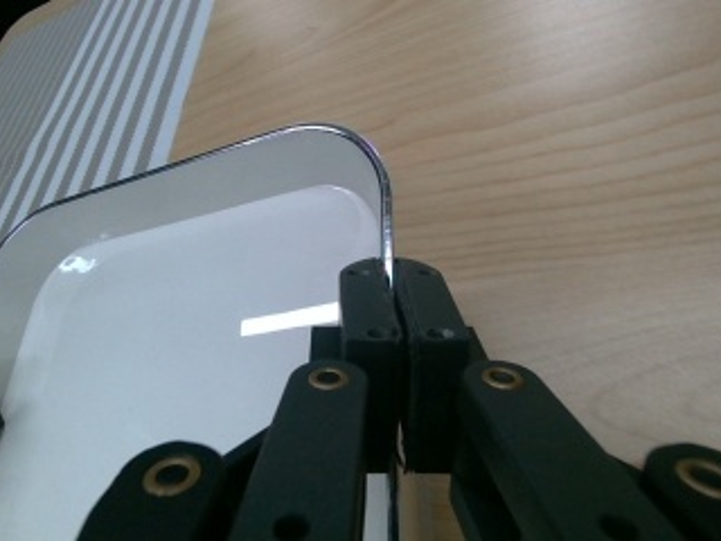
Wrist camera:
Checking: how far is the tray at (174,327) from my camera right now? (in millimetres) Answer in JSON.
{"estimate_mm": 168}

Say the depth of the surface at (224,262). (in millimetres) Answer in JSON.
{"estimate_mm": 171}

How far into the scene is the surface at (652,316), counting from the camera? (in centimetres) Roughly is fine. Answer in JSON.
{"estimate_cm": 14}

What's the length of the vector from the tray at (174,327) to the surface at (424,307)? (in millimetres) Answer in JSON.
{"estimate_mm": 113}

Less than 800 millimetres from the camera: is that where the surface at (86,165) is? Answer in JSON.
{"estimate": true}

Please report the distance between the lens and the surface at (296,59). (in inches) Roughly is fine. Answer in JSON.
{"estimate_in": 11}

